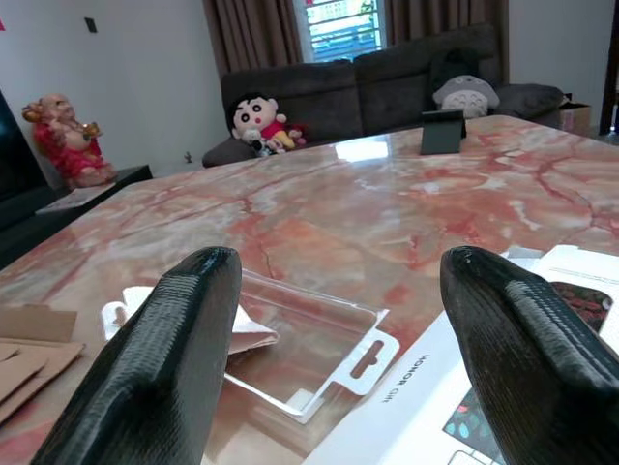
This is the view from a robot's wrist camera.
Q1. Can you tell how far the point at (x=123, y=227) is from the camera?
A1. 64.3 centimetres

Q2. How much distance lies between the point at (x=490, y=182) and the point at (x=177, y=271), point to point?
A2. 50.3 centimetres

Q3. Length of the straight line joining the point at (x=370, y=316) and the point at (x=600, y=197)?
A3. 30.3 centimetres

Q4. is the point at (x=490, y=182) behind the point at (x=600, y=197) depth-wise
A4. yes

